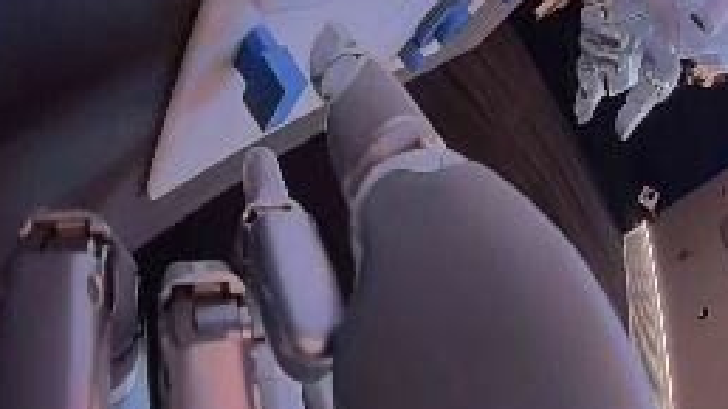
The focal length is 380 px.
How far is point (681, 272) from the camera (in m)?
2.057
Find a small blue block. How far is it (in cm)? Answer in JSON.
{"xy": [272, 77], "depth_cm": 12.8}
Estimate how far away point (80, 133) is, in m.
0.099
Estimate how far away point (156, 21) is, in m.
0.093
